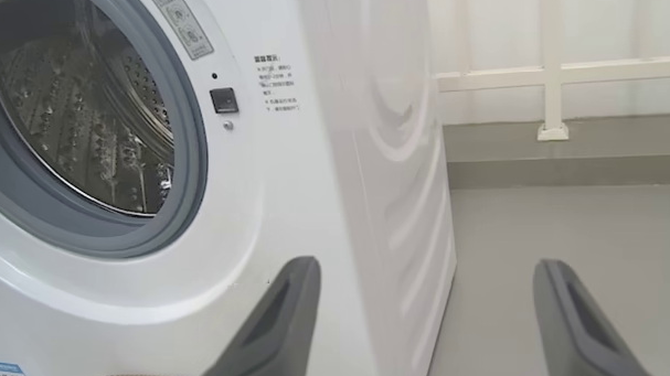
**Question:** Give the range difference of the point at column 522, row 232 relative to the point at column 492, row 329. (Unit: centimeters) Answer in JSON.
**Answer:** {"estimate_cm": 20.3}

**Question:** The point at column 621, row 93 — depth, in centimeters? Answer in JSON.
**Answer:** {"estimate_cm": 116.1}

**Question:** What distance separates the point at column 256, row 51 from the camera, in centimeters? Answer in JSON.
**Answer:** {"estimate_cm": 41.9}

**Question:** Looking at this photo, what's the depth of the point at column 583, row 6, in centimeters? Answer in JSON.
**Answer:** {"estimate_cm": 106.9}

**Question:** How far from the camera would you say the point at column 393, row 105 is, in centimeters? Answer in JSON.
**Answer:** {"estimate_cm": 58.1}

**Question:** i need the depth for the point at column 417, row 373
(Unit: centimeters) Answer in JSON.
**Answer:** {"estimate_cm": 66.9}

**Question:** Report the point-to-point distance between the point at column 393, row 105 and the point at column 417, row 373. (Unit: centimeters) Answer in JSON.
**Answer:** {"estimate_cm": 33.5}

